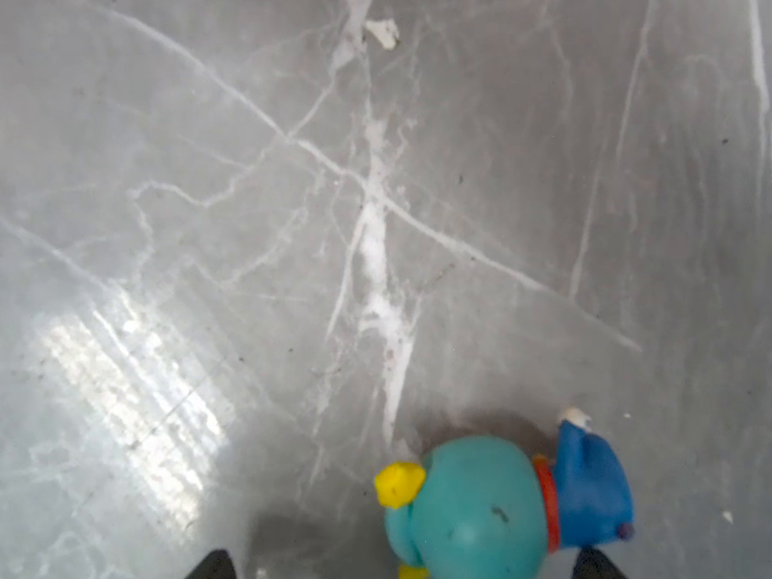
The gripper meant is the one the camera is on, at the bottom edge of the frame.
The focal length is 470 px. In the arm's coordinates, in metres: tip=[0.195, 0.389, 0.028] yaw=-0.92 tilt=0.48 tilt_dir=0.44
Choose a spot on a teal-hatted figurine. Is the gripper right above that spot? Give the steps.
Teal-hatted figurine: pixel (487, 509)
Spot straight below the gripper: (405, 564)
Offset right in the image ≈ 0.014 m
Offset up in the image ≈ 0.016 m
Image right, in the arm's axes = (cos(yaw), sin(yaw)) = (cos(-0.92), sin(-0.92)) = (0.606, -0.796)
Image up, in the arm's axes = (-sin(yaw), cos(yaw)) = (0.796, 0.606)
Move = offset right · image right + offset up · image up = 0.014 · (0.606, -0.796) + 0.016 · (0.796, 0.606) = (0.021, -0.001) m
Goal = tip + move = (0.195, 0.389) + (0.021, -0.001) = (0.216, 0.388) m
Length of the move = √(0.021² + (-0.001)²) = 0.021 m
Lined up (within 0.02 m)? 0.021 ≥ 0.02, so no
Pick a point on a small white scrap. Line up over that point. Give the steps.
Small white scrap: pixel (384, 29)
Spot straight below the gripper: (405, 564)
Offset right in the image ≈ -0.005 m
Offset up in the image ≈ 0.109 m
Image right, in the arm's axes = (cos(yaw), sin(yaw)) = (cos(-0.92), sin(-0.92)) = (0.606, -0.796)
Image up, in the arm's axes = (-sin(yaw), cos(yaw)) = (0.796, 0.606)
Move = offset right · image right + offset up · image up = -0.005 · (0.606, -0.796) + 0.109 · (0.796, 0.606) = (0.084, 0.070) m
Goal = tip + move = (0.195, 0.389) + (0.084, 0.070) = (0.279, 0.459) m
Length of the move = √(0.084² + 0.070²) = 0.109 m
Lined up before moving (within 0.02 m)? 0.109 ≥ 0.02, so no
